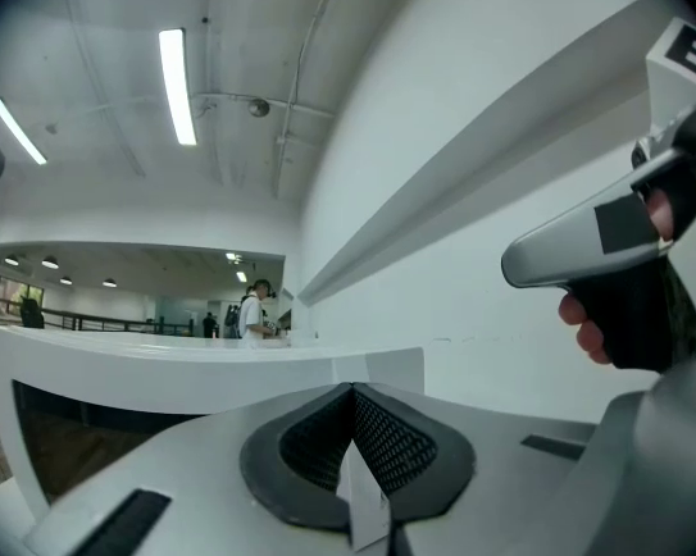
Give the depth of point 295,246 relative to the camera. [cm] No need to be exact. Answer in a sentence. Point 295,246 sits 283 centimeters from the camera.
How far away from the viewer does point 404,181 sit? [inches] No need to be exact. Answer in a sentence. From where the picture was taken, point 404,181 is about 23 inches away.
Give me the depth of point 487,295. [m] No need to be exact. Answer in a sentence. Point 487,295 appears at a camera distance of 0.46 meters.
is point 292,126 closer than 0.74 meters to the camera No
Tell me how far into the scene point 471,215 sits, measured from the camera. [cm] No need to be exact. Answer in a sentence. The distance from the camera to point 471,215 is 52 centimeters.
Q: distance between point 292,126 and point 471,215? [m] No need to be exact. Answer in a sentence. Point 471,215 lies at a distance from point 292,126 of about 2.08 meters.
